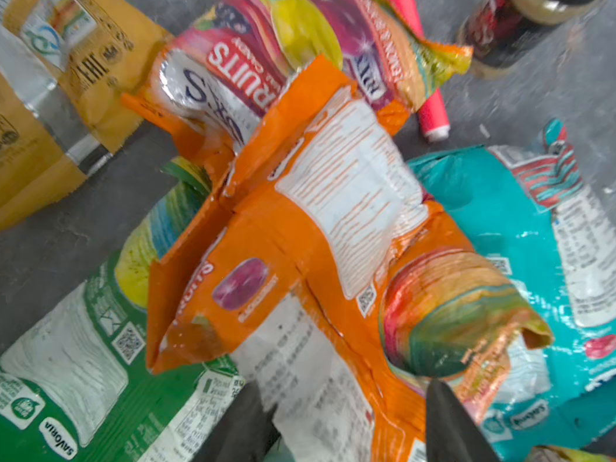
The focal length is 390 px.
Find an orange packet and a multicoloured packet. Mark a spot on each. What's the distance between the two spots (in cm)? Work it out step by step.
Orange packet: at (305, 255), depth ~ 13.1 cm
Multicoloured packet: at (305, 25), depth ~ 20.5 cm
Gap across the image ~ 9.9 cm
Depth gap = 20.5 - 13.1 = 7.4 cm
Straight-line distance = sqrt(gap across the image**2 + depth gap**2) = sqrt(9.9**2 + 7.4**2) = 12.4 cm
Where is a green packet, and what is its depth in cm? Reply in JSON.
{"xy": [75, 382], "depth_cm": 17.4}
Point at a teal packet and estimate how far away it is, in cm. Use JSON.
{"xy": [567, 244], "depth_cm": 18.4}
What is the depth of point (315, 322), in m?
0.129
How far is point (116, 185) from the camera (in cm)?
22.1
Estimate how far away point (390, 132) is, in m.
0.209
